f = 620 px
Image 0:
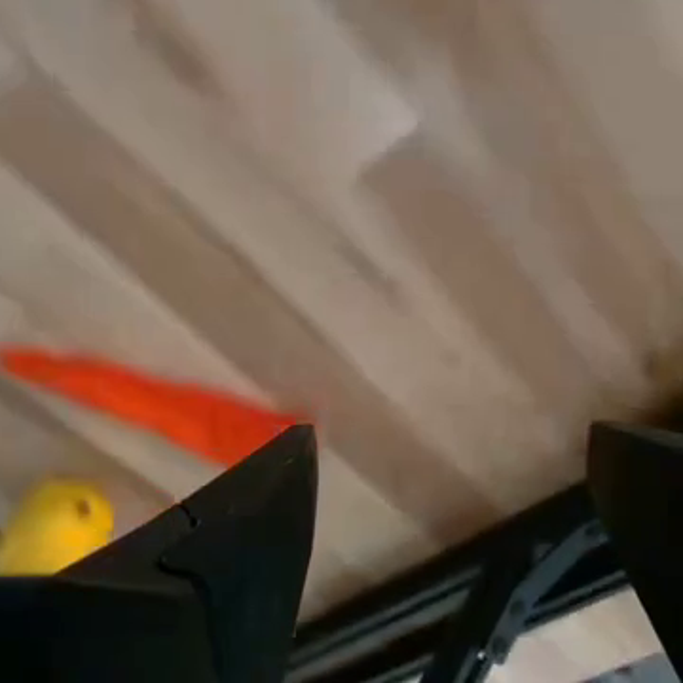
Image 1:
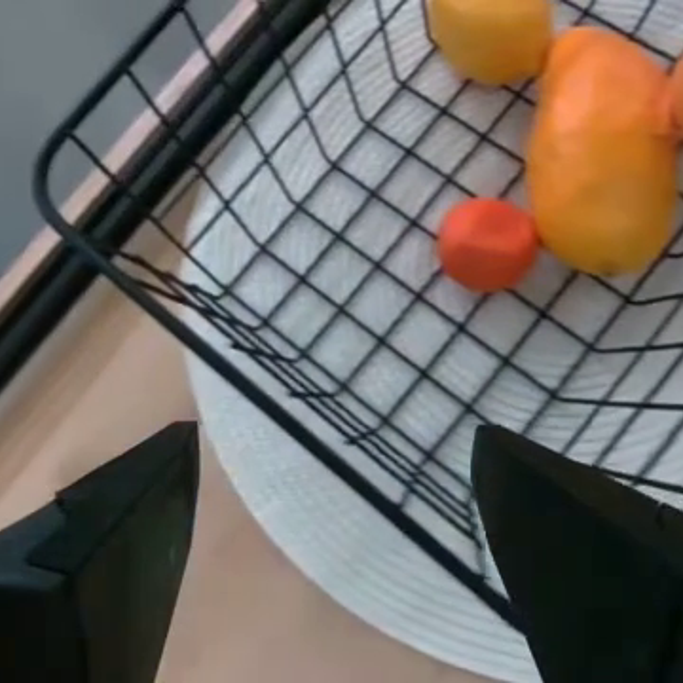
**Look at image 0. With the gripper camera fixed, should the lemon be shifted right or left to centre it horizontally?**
right

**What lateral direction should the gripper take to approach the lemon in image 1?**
right

